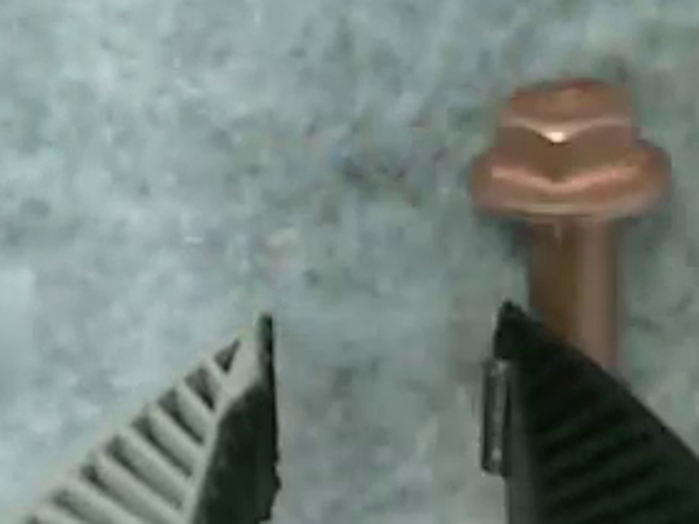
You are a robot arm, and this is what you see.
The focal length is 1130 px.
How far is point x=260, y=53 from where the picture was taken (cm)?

12.7 cm

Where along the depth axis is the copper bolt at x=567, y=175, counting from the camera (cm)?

12.2 cm

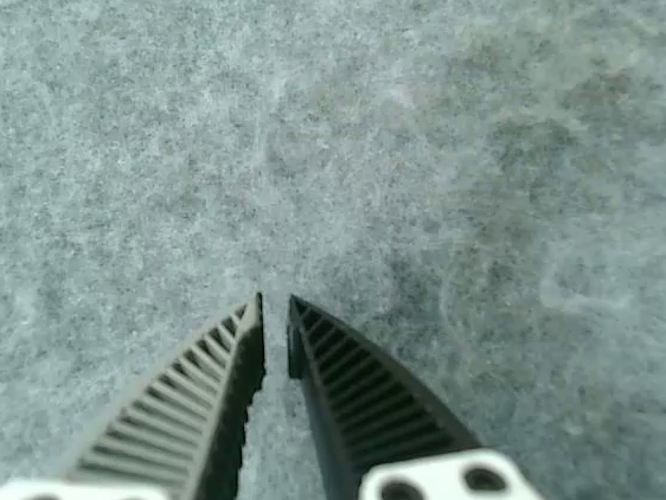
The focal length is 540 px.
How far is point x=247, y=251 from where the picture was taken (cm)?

14.1 cm

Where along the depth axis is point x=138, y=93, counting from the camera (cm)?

14.5 cm

